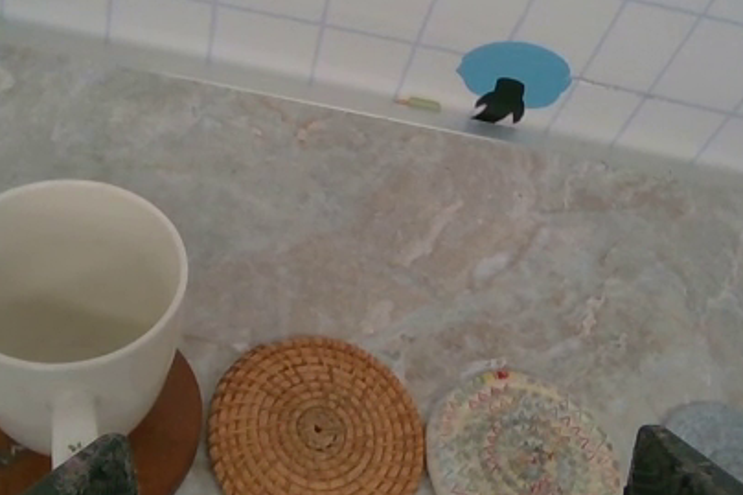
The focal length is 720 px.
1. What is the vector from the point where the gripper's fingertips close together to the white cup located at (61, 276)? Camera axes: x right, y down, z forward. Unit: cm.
(-12.8, -1.0, 19.8)
